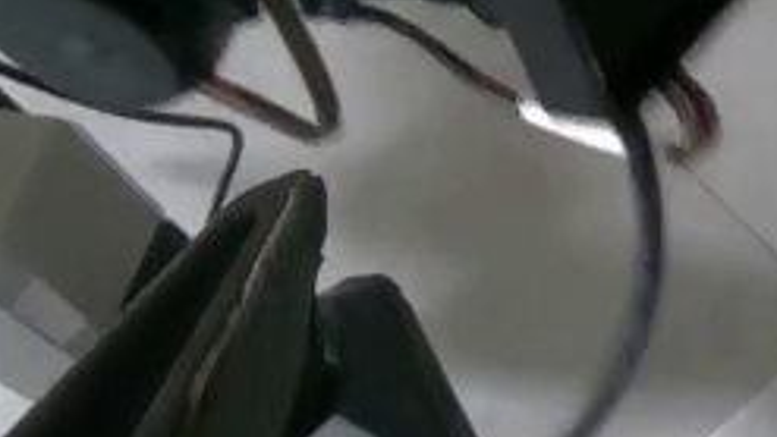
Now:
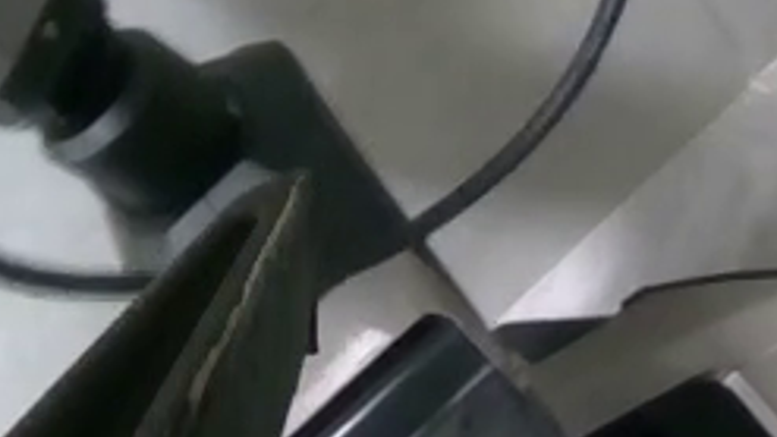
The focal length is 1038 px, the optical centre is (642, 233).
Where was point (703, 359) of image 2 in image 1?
out of view
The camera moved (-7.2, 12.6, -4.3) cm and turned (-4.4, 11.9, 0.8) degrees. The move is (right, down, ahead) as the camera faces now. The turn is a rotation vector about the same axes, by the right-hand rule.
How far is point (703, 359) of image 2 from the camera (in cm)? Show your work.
Same point in image 1: out of view, so can't triangulate
Estimated depth ≈ 80.5 cm
